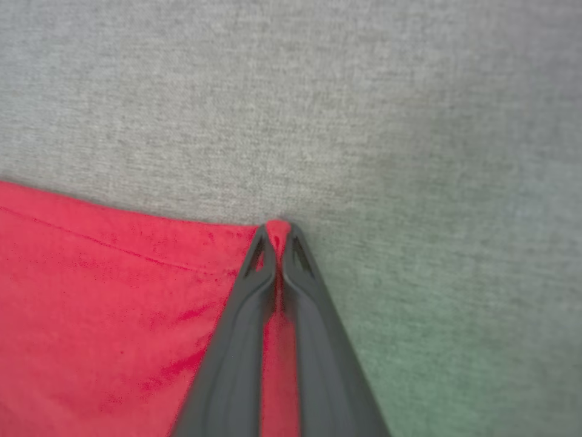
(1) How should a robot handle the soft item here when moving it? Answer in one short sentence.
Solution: Grip it firmly by the edge and lift slowly so it doesn't slip or bunch up.
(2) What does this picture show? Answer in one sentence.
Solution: A dark two-fingered gripper is pinching the edge of a piece of red cloth that lies on a grey fabric-like surface.
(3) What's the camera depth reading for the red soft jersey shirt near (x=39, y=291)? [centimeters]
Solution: The camera's distance to the red soft jersey shirt near (x=39, y=291) comes out to 10.9 centimeters.
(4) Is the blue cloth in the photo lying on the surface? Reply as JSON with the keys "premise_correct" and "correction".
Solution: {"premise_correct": false, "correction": "The cloth is red, not blue; it is lying on the surface."}
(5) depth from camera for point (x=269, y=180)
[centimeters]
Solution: As far as I can tell, point (x=269, y=180) is 10.0 centimeters from the camera.
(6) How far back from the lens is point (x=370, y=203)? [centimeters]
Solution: The estimated depth of point (x=370, y=203) from the camera is 9.5 centimeters.
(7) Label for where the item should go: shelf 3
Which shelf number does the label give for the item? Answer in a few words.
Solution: Shelf 3
